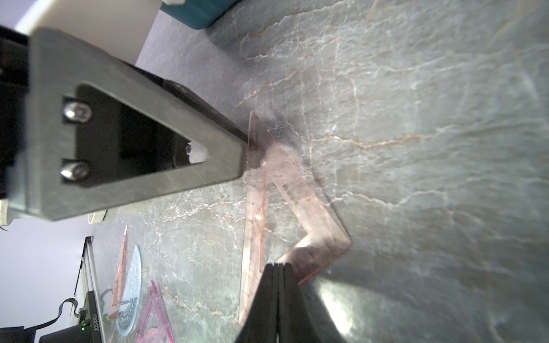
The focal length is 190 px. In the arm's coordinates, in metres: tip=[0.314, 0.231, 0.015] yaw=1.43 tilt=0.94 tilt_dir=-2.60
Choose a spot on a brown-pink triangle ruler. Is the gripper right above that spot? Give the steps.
Brown-pink triangle ruler: pixel (326, 242)
Spot straight below the gripper: (288, 272)
Error right in the image ~ 0.023 m
Error up in the image ~ 0.016 m
Image right, in the arm's axes = (cos(yaw), sin(yaw)) = (cos(1.43), sin(1.43)) = (0.140, 0.990)
Image up, in the arm's axes = (-sin(yaw), cos(yaw)) = (-0.990, 0.140)
Move = error right * image right + error up * image up = 0.023 * (0.140, 0.990) + 0.016 * (-0.990, 0.140) = (-0.013, 0.025) m
Target = tip + move = (0.314, 0.231) + (-0.013, 0.025) = (0.301, 0.256) m
Distance to move = sqrt((-0.013)**2 + 0.025**2) = 0.028 m
Lined up (within 0.02 m)? 0.028 >= 0.02, so no
